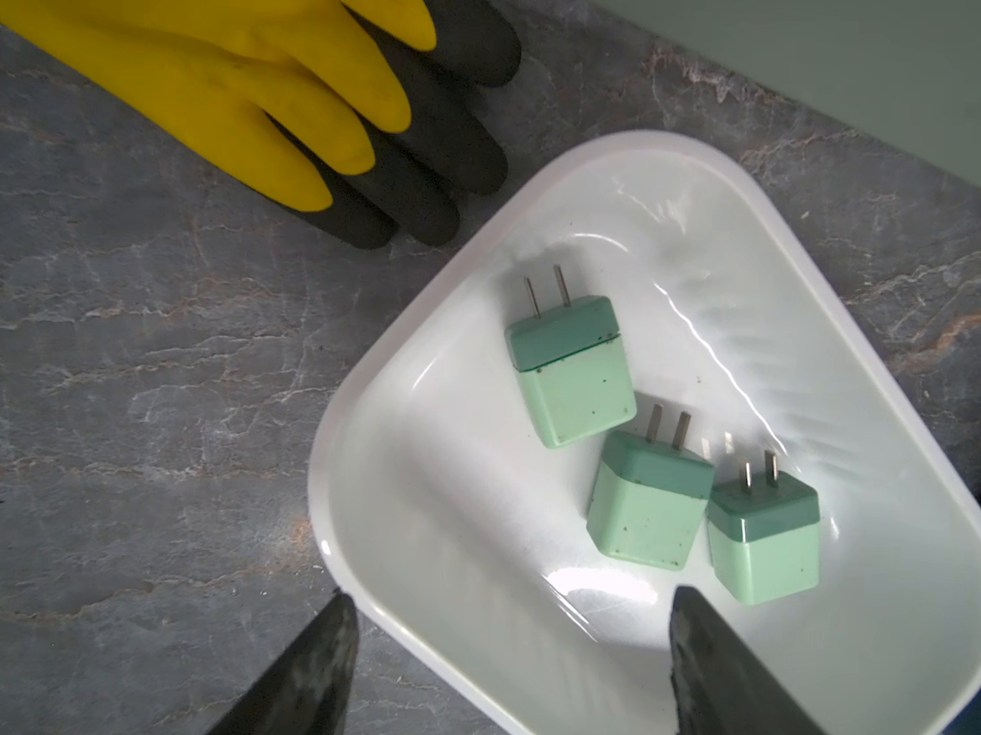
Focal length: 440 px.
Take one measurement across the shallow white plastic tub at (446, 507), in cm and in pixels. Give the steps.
Real span ≈ 15.9 cm
Opposite edges: (482, 708), (859, 331)
Apparent span = sqrt((859 - 482)^2 + (708 - 331)^2) = 533 px
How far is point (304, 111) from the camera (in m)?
0.142
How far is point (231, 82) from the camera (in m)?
0.141
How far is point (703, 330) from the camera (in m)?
0.192
